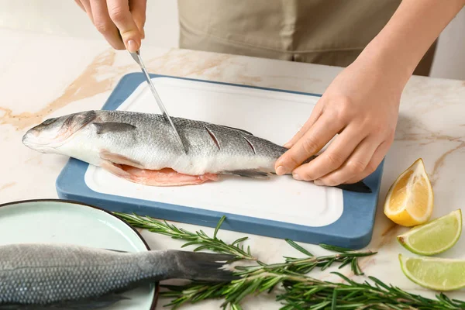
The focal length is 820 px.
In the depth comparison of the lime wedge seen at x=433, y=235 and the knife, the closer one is the lime wedge.
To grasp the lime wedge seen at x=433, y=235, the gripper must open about 28 millimeters.
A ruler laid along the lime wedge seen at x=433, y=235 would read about 54 millimeters.
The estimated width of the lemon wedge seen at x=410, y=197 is 42 millimeters.
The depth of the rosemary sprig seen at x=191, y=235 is 735 millimeters.
